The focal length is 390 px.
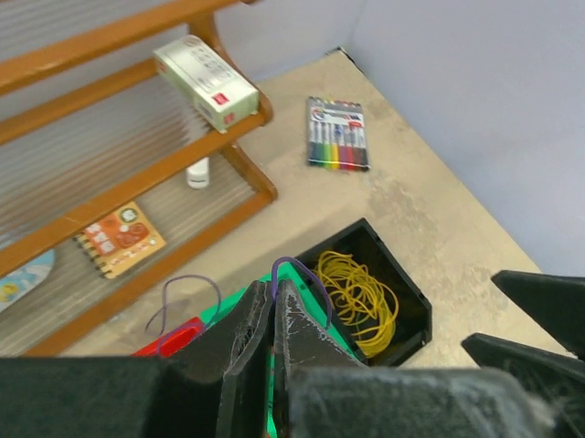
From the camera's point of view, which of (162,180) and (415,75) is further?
(415,75)

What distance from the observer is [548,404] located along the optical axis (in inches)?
7.90

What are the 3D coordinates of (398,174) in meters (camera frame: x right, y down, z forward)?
(0.178, -0.075, 0.662)

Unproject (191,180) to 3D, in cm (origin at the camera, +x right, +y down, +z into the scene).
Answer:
(-13.7, -5.3, 53.5)

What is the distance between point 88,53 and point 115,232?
26.3cm

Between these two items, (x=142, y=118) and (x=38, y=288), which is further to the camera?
(x=38, y=288)

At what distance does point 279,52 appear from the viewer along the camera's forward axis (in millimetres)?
674

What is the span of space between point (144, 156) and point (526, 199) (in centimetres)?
57.9

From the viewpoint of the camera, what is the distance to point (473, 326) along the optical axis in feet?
1.86

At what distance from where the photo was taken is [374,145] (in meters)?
0.68

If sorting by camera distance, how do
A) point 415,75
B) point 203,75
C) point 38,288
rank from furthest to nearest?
point 415,75
point 38,288
point 203,75

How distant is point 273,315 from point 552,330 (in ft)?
0.85

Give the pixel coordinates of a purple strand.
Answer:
[298, 263]

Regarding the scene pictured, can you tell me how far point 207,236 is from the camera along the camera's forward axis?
0.52m

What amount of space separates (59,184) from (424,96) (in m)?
0.59

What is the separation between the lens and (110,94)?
0.43 meters

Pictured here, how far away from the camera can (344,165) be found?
0.64 m

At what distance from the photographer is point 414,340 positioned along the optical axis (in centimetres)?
49.8
